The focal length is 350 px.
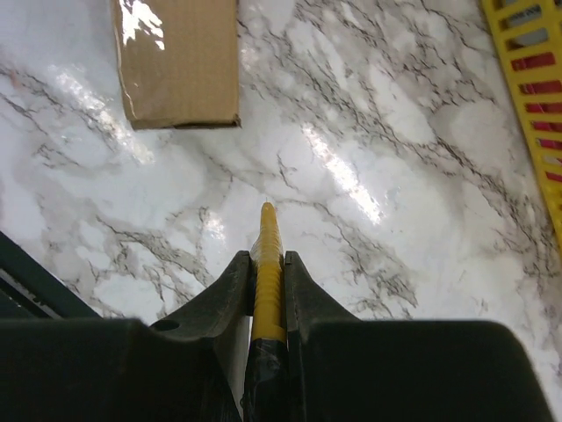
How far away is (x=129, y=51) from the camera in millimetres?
146

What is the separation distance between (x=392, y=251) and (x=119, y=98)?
243 mm

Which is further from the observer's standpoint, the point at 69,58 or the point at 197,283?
the point at 197,283

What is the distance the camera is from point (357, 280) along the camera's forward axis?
29.8 cm

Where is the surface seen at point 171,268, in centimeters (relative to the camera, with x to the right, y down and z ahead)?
(-9.0, 4.5, 27.9)

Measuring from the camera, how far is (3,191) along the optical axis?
250 millimetres

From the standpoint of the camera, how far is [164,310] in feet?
0.944

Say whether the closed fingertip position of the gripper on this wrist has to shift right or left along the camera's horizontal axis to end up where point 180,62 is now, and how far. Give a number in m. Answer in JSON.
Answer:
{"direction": "left", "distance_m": 0.039}

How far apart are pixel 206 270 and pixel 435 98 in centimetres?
22.6

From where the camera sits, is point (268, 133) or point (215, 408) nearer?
point (215, 408)

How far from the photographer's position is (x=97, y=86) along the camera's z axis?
23.8 cm

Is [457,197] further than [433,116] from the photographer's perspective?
Yes

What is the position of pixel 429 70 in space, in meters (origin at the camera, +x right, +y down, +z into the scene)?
(0.110, -0.107, 0.257)

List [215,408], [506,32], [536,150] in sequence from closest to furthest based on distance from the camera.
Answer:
[215,408]
[506,32]
[536,150]

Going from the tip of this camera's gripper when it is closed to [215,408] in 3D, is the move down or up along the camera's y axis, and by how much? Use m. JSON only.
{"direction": "down", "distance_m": 0.020}

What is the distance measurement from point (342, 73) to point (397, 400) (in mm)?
253

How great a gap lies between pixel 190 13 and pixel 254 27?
10.2cm

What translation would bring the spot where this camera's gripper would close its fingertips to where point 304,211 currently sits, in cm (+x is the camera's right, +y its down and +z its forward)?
(2.3, -2.1, 12.8)

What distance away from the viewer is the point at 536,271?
31.4 cm

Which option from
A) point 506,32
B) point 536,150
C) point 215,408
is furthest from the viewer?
point 536,150

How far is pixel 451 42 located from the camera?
25.3 cm

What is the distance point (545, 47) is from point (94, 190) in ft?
1.029

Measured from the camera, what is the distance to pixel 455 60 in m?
0.256

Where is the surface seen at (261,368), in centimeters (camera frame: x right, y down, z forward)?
(-0.5, 3.8, 8.4)

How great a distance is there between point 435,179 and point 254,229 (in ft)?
0.500

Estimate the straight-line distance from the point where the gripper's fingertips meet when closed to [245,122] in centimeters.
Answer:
13.7

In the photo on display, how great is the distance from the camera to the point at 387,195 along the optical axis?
0.280 metres
